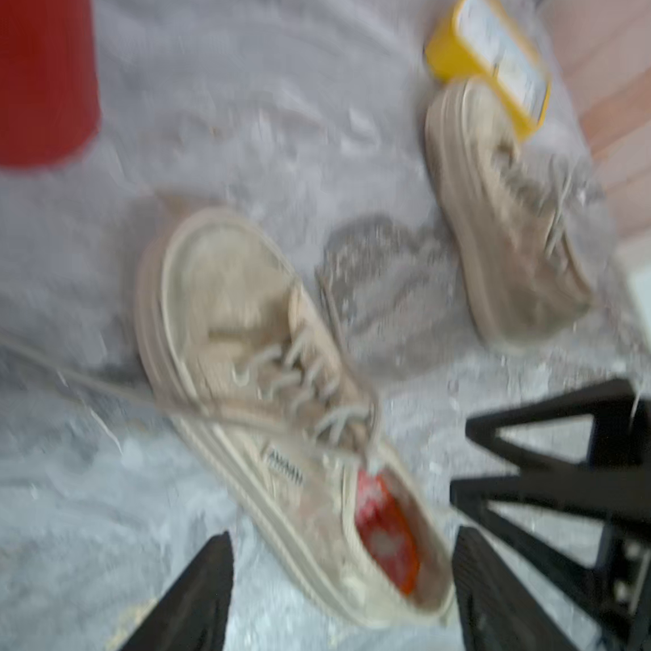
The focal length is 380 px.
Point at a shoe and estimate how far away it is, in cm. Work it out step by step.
Position in the image: (238, 348)
Edge pixels: (219, 475), (363, 380)
Size in pixels = sqrt((363 - 219)**2 + (475 - 380)**2) = 173 px
Real size ~ 8.8 cm
Distance from the camera = focal length * real size / size in pixels = 380 * 8.8 / 173 = 19.3 cm
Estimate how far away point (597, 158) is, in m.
0.609
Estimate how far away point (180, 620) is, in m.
0.066
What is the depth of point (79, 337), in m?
0.204
